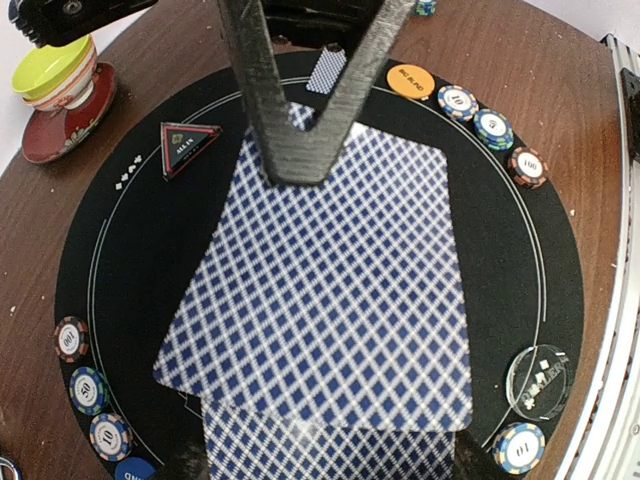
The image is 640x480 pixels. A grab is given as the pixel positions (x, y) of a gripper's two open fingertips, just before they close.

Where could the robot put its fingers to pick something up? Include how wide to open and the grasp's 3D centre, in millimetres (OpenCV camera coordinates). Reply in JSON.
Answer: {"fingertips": [[53, 359], [97, 319]], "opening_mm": 68, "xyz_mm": [-223, 80, 230]}

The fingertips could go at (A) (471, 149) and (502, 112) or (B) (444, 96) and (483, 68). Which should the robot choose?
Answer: A

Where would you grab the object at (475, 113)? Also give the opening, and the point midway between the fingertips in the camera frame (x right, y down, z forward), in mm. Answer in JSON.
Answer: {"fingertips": [[450, 136], [477, 91]], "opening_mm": 80, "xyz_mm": [135, -135, 292]}

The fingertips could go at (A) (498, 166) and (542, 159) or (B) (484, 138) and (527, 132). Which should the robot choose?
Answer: A

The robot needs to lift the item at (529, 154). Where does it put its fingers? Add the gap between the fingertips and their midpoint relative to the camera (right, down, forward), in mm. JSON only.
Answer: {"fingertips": [[519, 137], [533, 208]], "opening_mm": 78, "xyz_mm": [185, -74, 270]}

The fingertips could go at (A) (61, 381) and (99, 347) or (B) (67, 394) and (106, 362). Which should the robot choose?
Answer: B

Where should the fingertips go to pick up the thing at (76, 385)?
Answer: [[80, 439], [140, 409]]

